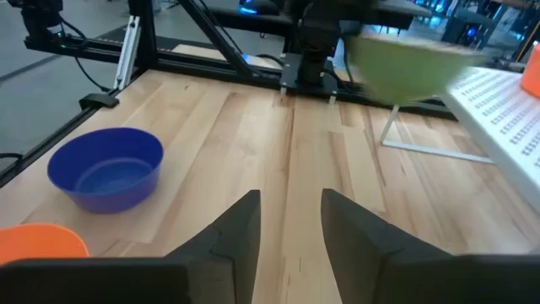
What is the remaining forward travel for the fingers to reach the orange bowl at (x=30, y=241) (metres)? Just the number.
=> 0.102
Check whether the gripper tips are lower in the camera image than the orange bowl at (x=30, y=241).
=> no
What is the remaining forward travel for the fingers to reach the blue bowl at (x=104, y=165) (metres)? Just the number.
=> 0.236
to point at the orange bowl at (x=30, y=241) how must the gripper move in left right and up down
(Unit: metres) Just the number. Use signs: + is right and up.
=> [-0.221, -0.100]
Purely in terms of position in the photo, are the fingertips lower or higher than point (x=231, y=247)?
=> higher
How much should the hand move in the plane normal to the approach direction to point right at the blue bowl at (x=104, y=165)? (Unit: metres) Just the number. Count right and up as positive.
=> [-0.229, -0.085]
